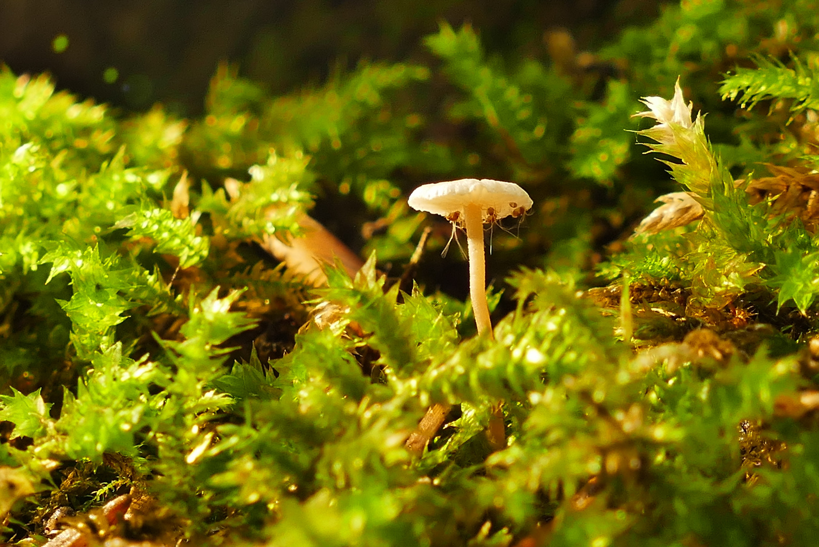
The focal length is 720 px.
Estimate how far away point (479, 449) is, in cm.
5.6
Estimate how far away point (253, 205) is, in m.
0.077
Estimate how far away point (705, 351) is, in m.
0.049
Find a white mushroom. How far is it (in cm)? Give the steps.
Position in the image: (472, 218)
Endpoints: (466, 179), (489, 335)
Size in pixels = sqrt((489 - 466)^2 + (335 - 179)^2) = 158 px
Real size: about 1.3 cm
Depth = focal length * real size / size in pixels = 720 * 1.3 / 158 = 5.9 cm
